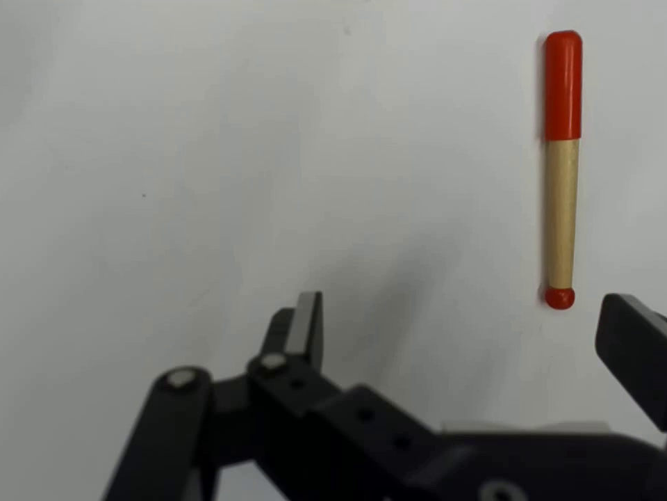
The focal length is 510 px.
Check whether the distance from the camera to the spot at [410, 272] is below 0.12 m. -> no
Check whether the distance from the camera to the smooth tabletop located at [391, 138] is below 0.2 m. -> no
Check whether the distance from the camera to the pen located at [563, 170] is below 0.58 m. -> yes
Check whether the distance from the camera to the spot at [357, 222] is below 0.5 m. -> yes
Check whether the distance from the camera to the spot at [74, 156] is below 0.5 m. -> yes
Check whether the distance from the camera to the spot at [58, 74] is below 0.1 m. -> no
